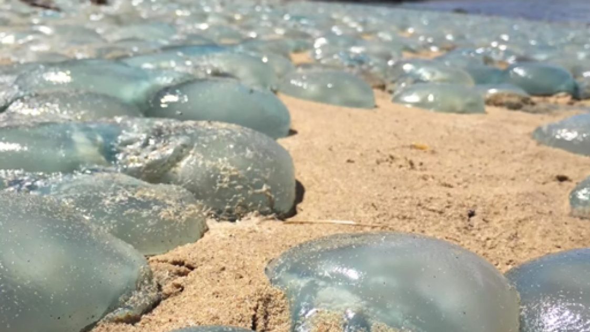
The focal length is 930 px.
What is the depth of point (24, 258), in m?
0.649
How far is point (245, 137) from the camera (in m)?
0.881
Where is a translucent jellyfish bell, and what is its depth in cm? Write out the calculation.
Location: (212, 163)
Endpoints: (118, 138), (293, 186)
Apparent span = √((293 - 118)² + (186 - 138)²) = 181 px
Real span ≈ 16.8 cm
Depth = focal length · real span / apparent span = 930 · 16.8 / 181 = 86.3 cm
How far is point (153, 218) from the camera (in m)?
0.765
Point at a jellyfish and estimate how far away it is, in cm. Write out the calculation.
Location: (126, 207)
Endpoints: (4, 181), (206, 229)
Apparent span = √((206 - 4)² + (229 - 181)²) = 208 px
Real span ≈ 17.2 cm
Depth = focal length · real span / apparent span = 930 · 17.2 / 208 = 76.9 cm
